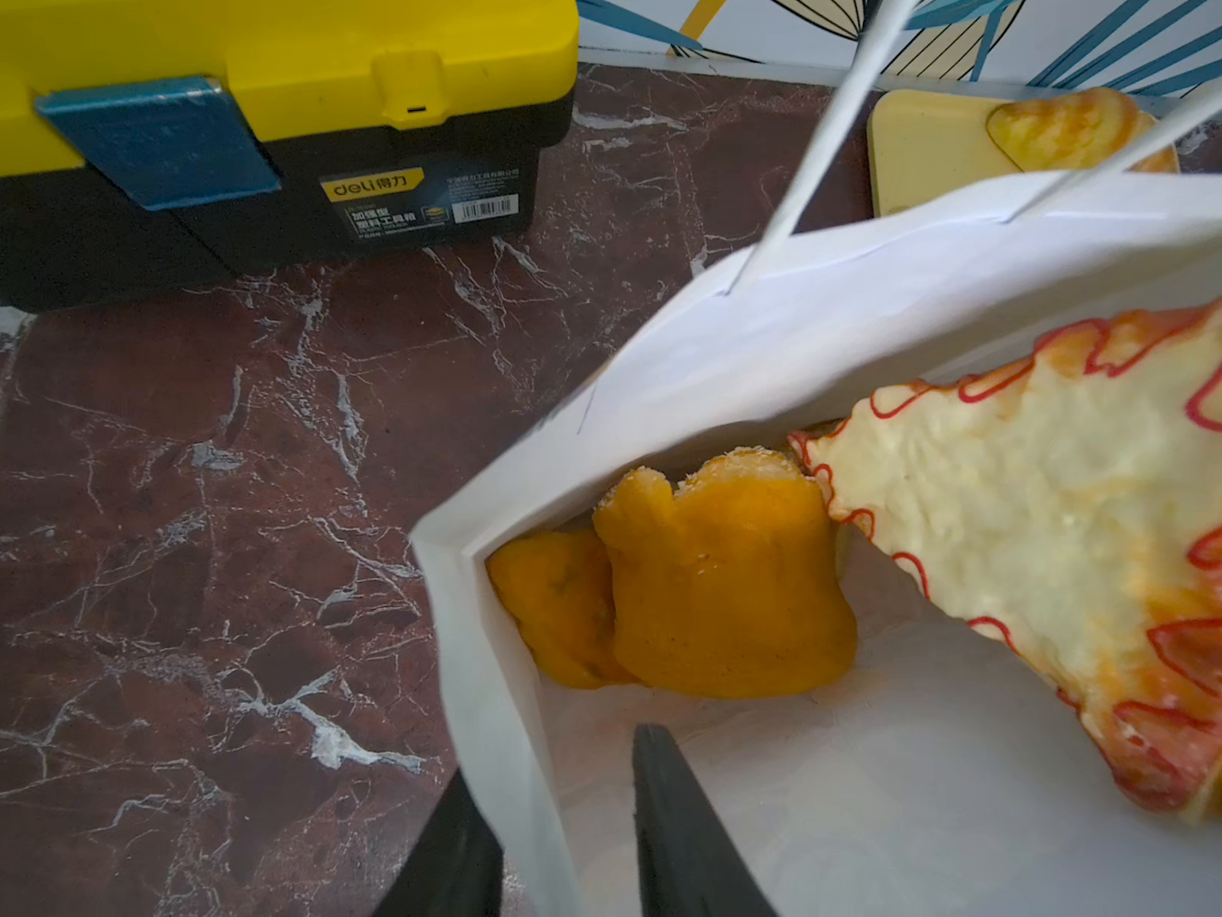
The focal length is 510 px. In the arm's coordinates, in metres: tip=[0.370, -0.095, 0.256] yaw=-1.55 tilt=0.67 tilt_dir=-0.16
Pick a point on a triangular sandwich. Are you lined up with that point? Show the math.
Triangular sandwich: pixel (1066, 515)
Going straight down, the gripper lands at: (517, 614)
Offset right in the image ≈ 0.100 m
Offset up in the image ≈ 0.040 m
Image right, in the arm's axes = (cos(yaw), sin(yaw)) = (cos(-1.55), sin(-1.55)) = (0.021, -1.000)
Image up, in the arm's axes = (-sin(yaw), cos(yaw)) = (1.000, 0.021)
Move = offset right × image right + offset up × image up = 0.100 × (0.021, -1.000) + 0.040 × (1.000, 0.021) = (0.042, -0.099) m
Target = tip + move = (0.370, -0.095) + (0.042, -0.099) = (0.412, -0.194) m
Length of the move = √(0.042² + (-0.099)²) = 0.108 m
Lined up (within 0.02 m)? 0.108 ≥ 0.02, so no
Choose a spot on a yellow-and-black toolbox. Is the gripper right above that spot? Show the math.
Yellow-and-black toolbox: pixel (195, 103)
Going straight down, the gripper lands at: (517, 614)
Offset right in the image ≈ -0.134 m
Offset up in the image ≈ 0.196 m
Image right, in the arm's axes = (cos(yaw), sin(yaw)) = (cos(-1.55), sin(-1.55)) = (0.021, -1.000)
Image up, in the arm's axes = (-sin(yaw), cos(yaw)) = (1.000, 0.021)
Move = offset right × image right + offset up × image up = -0.134 × (0.021, -1.000) + 0.196 × (1.000, 0.021) = (0.193, 0.138) m
Target = tip + move = (0.370, -0.095) + (0.193, 0.138) = (0.563, 0.043) m
Length of the move = √(0.193² + 0.138²) = 0.237 m
Lined up (within 0.02 m)? 0.237 ≥ 0.02, so no
